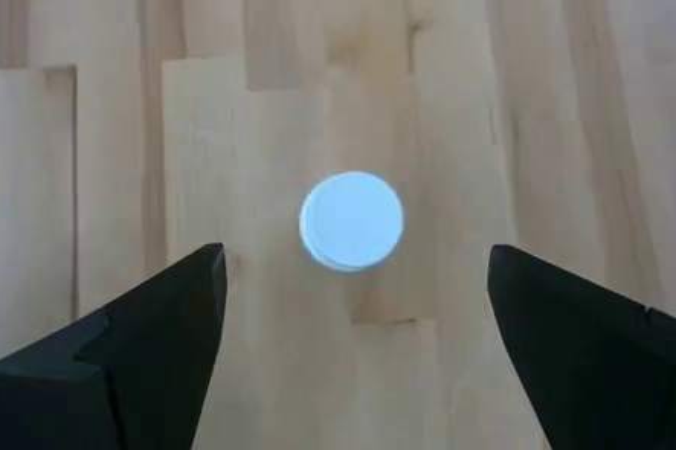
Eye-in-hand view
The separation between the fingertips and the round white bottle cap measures 72mm.
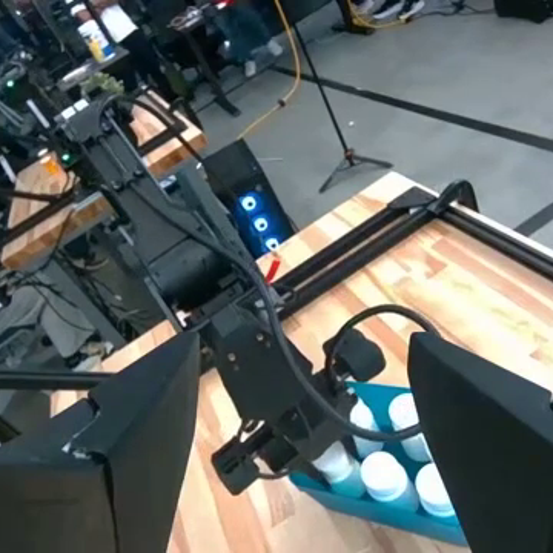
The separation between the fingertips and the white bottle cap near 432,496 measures 376mm.
